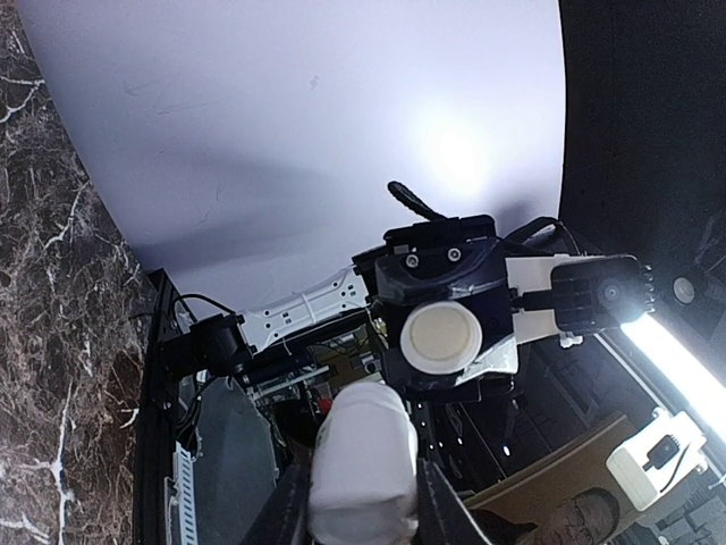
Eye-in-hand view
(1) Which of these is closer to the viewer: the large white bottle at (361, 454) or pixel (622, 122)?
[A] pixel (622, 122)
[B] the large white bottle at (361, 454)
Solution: B
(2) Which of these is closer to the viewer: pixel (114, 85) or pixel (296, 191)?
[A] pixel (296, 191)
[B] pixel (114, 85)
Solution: B
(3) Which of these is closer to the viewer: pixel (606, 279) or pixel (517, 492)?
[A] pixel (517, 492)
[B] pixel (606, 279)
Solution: B
